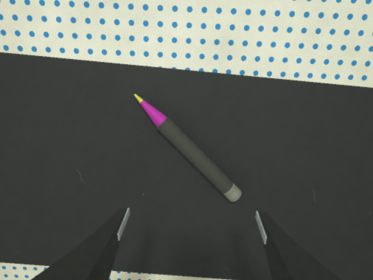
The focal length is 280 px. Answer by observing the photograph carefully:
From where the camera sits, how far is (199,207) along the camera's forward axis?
28.0 cm

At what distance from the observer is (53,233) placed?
0.962 ft

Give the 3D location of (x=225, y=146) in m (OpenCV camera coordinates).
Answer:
(0.037, 0.006, 0.259)

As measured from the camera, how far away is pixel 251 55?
234mm

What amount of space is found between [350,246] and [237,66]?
0.736ft

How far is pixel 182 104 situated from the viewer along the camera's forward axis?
24.8 centimetres

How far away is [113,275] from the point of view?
0.309 metres

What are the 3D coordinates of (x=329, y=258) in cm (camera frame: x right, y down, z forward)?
(15.4, 12.8, 29.5)

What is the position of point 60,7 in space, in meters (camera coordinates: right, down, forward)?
(-0.099, -0.103, 0.227)

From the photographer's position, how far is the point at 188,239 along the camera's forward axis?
29.2cm

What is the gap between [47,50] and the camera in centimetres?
23.7

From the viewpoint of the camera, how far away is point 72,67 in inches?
9.48

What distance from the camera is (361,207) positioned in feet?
0.903

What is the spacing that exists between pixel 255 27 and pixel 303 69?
0.175 feet
